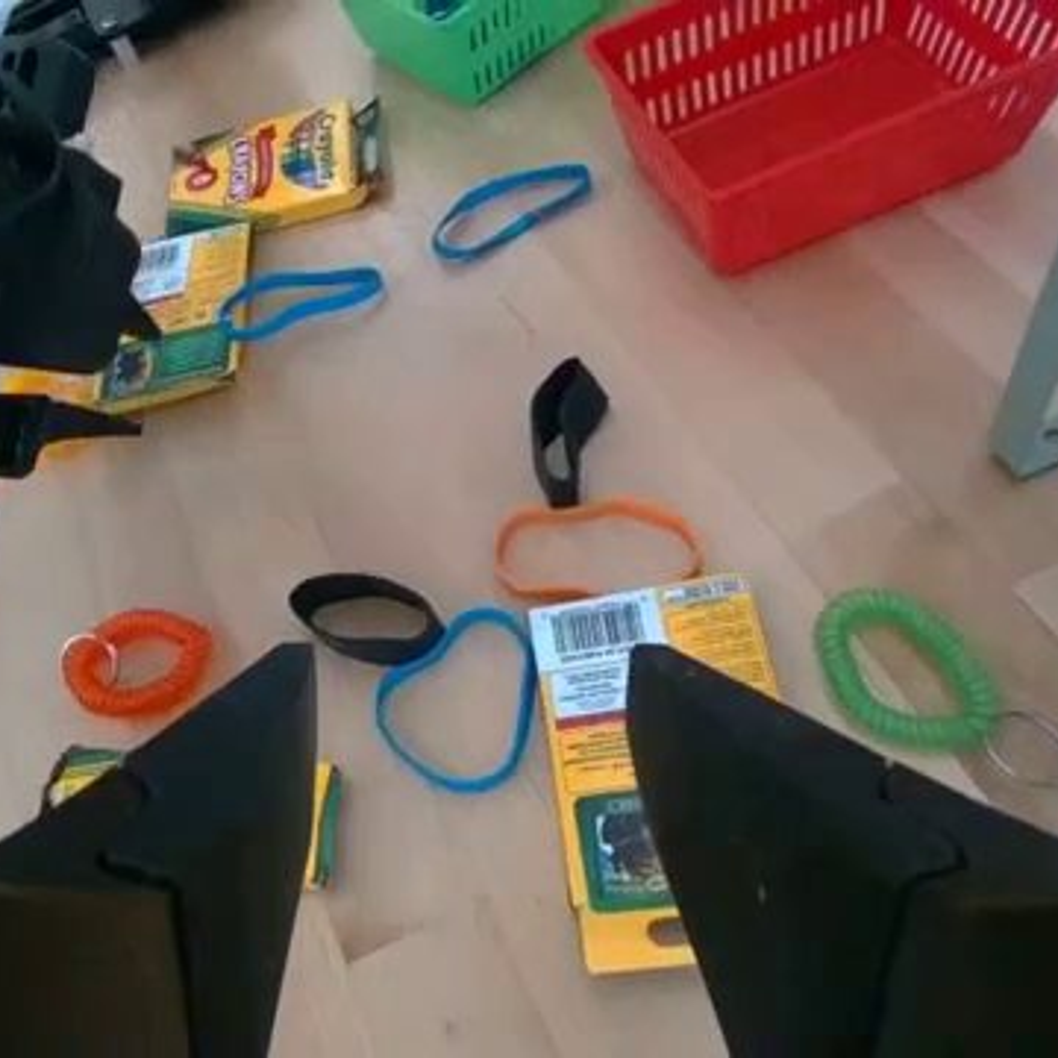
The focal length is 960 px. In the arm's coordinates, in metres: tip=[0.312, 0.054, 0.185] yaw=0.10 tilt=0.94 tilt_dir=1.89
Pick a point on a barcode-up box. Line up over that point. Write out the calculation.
Barcode-up box: pixel (592, 753)
Going straight down, the gripper lands at: (628, 930)
Offset right in the picture ≈ -0.006 m
Offset up in the picture ≈ 0.051 m
Picture right, in the arm's axes = (cos(yaw), sin(yaw)) = (cos(0.10), sin(0.10)) = (0.995, 0.100)
Picture up, in the arm's axes = (-sin(yaw), cos(yaw)) = (-0.100, 0.995)
Move = offset right * picture right + offset up * picture up = -0.006 * (0.995, 0.100) + 0.051 * (-0.100, 0.995) = (-0.011, 0.050) m
New position = tip + move = (0.312, 0.054) + (-0.011, 0.050) = (0.301, 0.104) m
Length of the move = sqrt((-0.011)^2 + 0.050^2) = 0.051 m
Lined up before moving (within 0.02 m)? 0.051 >= 0.02, so no
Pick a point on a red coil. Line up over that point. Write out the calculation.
Red coil: pixel (136, 662)
Going straight down, the gripper lands at: (628, 930)
Offset right in the picture ≈ -0.173 m
Offset up in the picture ≈ 0.103 m
Picture right, in the arm's axes = (cos(yaw), sin(yaw)) = (cos(0.10), sin(0.10)) = (0.995, 0.100)
Picture up, in the arm's axes = (-sin(yaw), cos(yaw)) = (-0.100, 0.995)
Move = offset right * picture right + offset up * picture up = -0.173 * (0.995, 0.100) + 0.103 * (-0.100, 0.995) = (-0.182, 0.085) m
New position = tip + move = (0.312, 0.054) + (-0.182, 0.085) = (0.130, 0.139) m
Length of the move = sqrt((-0.182)^2 + 0.085^2) = 0.201 m
Lined up before moving (within 0.02 m)? 0.201 >= 0.02, so no
